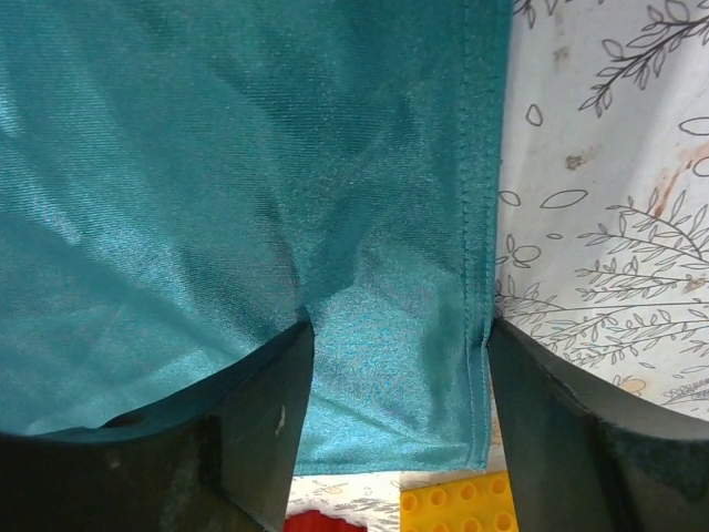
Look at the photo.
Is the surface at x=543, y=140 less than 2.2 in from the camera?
No.
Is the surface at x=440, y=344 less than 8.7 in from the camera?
Yes.
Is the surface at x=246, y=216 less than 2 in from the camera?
No.
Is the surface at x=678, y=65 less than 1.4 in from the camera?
No.
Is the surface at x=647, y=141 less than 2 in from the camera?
No.
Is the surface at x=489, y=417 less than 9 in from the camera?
Yes.
